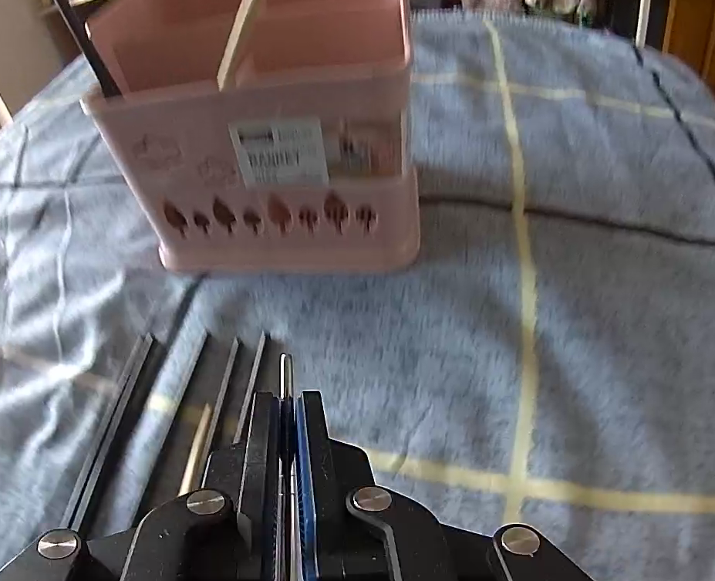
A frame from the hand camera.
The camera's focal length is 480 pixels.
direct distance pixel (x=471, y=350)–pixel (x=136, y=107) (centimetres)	18
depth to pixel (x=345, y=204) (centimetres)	22
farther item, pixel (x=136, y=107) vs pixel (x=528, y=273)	pixel (x=528, y=273)
